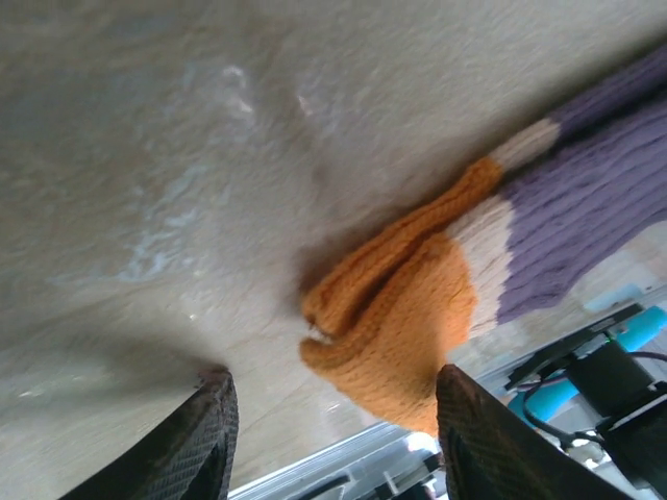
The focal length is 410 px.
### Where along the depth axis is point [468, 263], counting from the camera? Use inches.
Somewhere near 3.4 inches.

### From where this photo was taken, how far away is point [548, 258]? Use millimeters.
It's about 104 millimeters away.

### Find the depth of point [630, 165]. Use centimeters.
That's 8.6 centimeters.

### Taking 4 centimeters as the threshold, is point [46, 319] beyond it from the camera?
Yes

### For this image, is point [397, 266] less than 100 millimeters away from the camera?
Yes

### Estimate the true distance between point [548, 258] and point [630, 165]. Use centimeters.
The distance is about 2.9 centimeters.

